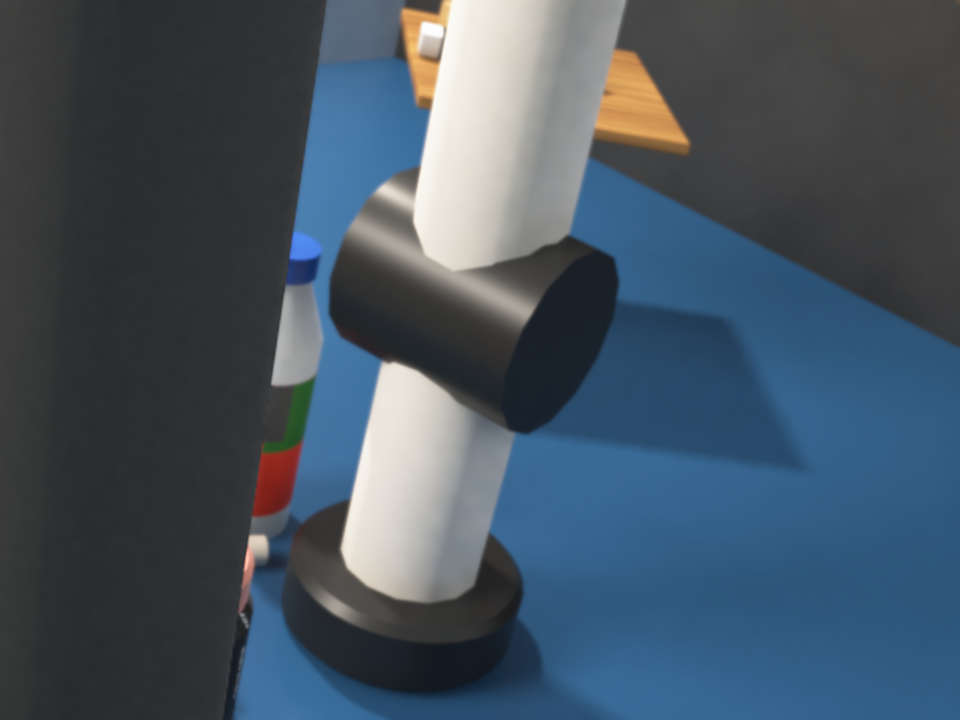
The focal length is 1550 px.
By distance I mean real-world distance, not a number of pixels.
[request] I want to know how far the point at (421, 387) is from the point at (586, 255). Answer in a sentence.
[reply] I get 0.088 m.
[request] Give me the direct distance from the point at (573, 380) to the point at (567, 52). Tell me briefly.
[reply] Looks like 0.151 m.
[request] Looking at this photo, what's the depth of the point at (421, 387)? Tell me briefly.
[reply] Somewhere near 0.633 m.
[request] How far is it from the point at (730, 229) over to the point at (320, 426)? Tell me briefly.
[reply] Roughly 0.525 m in a straight line.
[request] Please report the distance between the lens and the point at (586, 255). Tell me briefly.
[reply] Close to 0.607 m.
